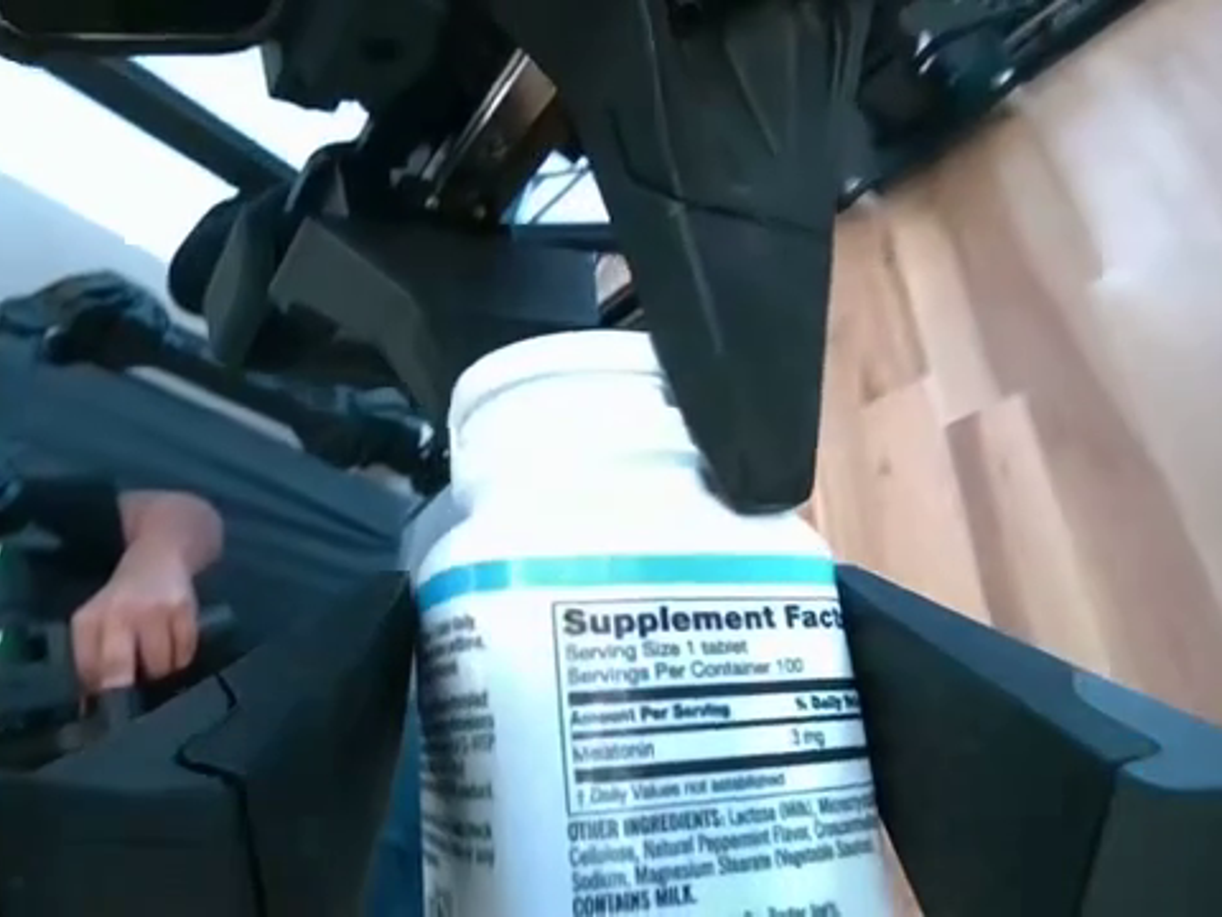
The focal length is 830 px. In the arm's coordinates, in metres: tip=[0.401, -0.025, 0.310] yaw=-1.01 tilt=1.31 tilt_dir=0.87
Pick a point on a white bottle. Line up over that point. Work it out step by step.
White bottle: pixel (647, 773)
Where the gripper would land: (628, 601)
Offset right in the image ≈ 0.011 m
Offset up in the image ≈ -0.030 m
Image right, in the arm's axes = (cos(yaw), sin(yaw)) = (cos(-1.01), sin(-1.01)) = (0.532, -0.847)
Image up, in the arm's axes = (-sin(yaw), cos(yaw)) = (0.847, 0.532)
Move = offset right * image right + offset up * image up = 0.011 * (0.532, -0.847) + (-0.030) * (0.847, 0.532) = (-0.020, -0.025) m
Goal = tip + move = (0.401, -0.025) + (-0.020, -0.025) = (0.381, -0.050) m
Length of the move = sqrt((-0.020)^2 + (-0.025)^2) = 0.032 m
Already lined up (within 0.02 m)? 0.032 >= 0.02, so no
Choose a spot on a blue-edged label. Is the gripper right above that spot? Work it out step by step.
Blue-edged label: pixel (591, 571)
Where the gripper would land: (628, 601)
Offset right in the image ≈ 0.014 m (measured parallel to the ground, though from here the point appears left of the landing spot)
Offset up in the image ≈ -0.013 m (measured parallel to the ground, though from here the point appears above the landing spot)
Image right, in the arm's axes = (cos(yaw), sin(yaw)) = (cos(-1.01), sin(-1.01)) = (0.532, -0.847)
Image up, in the arm's axes = (-sin(yaw), cos(yaw)) = (0.847, 0.532)
Move = offset right * image right + offset up * image up = 0.014 * (0.532, -0.847) + (-0.013) * (0.847, 0.532) = (-0.004, -0.019) m
Goal = tip + move = (0.401, -0.025) + (-0.004, -0.019) = (0.397, -0.044) m
Length of the move = sqrt((-0.004)^2 + (-0.019)^2) = 0.019 m
Lined up (within 0.02 m)? 0.019 < 0.02, so yes
